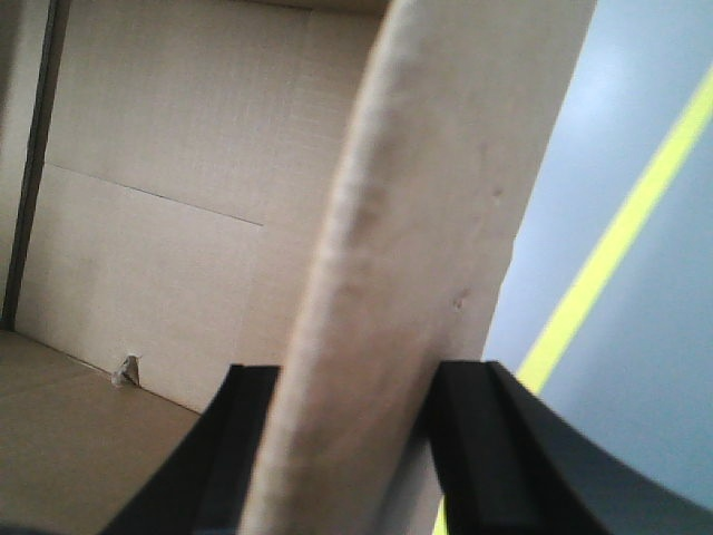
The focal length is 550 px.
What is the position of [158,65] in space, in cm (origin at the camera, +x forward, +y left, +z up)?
(37.2, 13.1, 12.3)

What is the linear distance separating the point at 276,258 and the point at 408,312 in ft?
0.852

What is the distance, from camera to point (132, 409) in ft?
1.154

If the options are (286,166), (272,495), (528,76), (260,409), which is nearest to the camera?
(272,495)

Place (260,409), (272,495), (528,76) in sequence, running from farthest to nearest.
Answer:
1. (528,76)
2. (260,409)
3. (272,495)

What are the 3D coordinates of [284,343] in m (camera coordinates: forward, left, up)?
(0.337, 0.043, -0.058)

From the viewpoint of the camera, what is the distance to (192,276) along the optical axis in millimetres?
365

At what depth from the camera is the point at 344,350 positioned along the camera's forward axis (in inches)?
2.87

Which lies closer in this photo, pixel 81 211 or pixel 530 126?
pixel 530 126

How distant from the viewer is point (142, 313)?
1.245 ft

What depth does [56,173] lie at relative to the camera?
404 mm

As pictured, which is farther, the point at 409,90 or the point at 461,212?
the point at 461,212

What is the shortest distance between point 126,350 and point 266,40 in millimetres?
228

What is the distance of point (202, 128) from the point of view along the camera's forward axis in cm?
36.2

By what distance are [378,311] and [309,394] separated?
0.62 inches

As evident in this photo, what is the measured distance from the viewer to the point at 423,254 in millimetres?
94

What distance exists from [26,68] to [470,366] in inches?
16.37

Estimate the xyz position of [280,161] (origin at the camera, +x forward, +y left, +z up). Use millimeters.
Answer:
(341, 46, 54)

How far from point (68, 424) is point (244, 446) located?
11.20 inches

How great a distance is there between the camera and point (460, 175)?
0.338 ft

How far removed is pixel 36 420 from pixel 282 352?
142mm

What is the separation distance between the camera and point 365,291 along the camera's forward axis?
0.075 meters

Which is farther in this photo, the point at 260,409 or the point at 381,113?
the point at 260,409
